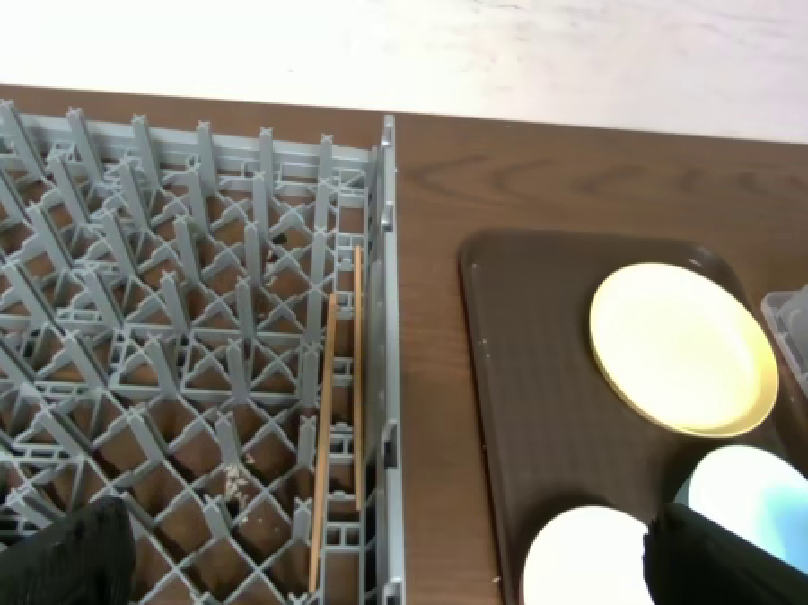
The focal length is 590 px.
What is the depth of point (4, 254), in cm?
48.1
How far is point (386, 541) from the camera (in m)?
0.340
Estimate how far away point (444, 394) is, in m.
0.501
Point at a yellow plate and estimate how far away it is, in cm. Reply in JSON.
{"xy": [685, 358], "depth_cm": 55.3}
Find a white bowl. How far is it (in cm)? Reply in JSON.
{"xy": [744, 487], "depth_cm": 45.8}
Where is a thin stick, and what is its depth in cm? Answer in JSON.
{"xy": [329, 331], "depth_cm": 49.4}
